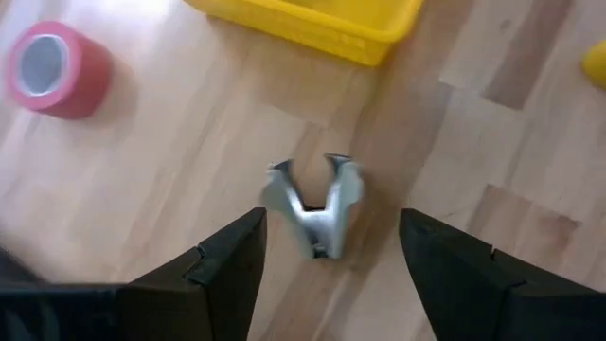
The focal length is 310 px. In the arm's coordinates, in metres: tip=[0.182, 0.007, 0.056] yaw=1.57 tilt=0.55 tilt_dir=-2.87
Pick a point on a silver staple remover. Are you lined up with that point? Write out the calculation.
Silver staple remover: at (324, 224)
Spot straight below the gripper: (341, 227)
Gap right in the image ≈ -0.009 m
Gap up in the image ≈ 0.002 m
Image right, in the arm's axes = (cos(yaw), sin(yaw)) = (cos(1.57), sin(1.57)) = (0.001, 1.000)
Image up, in the arm's axes = (-sin(yaw), cos(yaw)) = (-1.000, 0.001)
Move = gap right * image right + gap up * image up = -0.009 * (0.001, 1.000) + 0.002 * (-1.000, 0.001) = (-0.002, -0.009) m
Target = tip + move = (0.182, 0.007) + (-0.002, -0.009) = (0.180, -0.002) m
Distance to move = sqrt((-0.002)^2 + (-0.009)^2) = 0.009 m
Lined up (within 0.02 m)? 0.009 < 0.02, so yes
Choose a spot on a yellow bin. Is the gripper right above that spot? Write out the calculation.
Yellow bin: at (312, 23)
Spot straight below the gripper: (341, 227)
Gap right in the image ≈ -0.009 m
Gap up in the image ≈ 0.091 m
Image right, in the arm's axes = (cos(yaw), sin(yaw)) = (cos(1.57), sin(1.57)) = (0.001, 1.000)
Image up, in the arm's axes = (-sin(yaw), cos(yaw)) = (-1.000, 0.001)
Move = gap right * image right + gap up * image up = -0.009 * (0.001, 1.000) + 0.091 * (-1.000, 0.001) = (-0.091, -0.009) m
Target = tip + move = (0.182, 0.007) + (-0.091, -0.009) = (0.091, -0.002) m
Distance to move = sqrt((-0.091)^2 + (-0.009)^2) = 0.091 m
Lined up (within 0.02 m)? 0.091 >= 0.02, so no
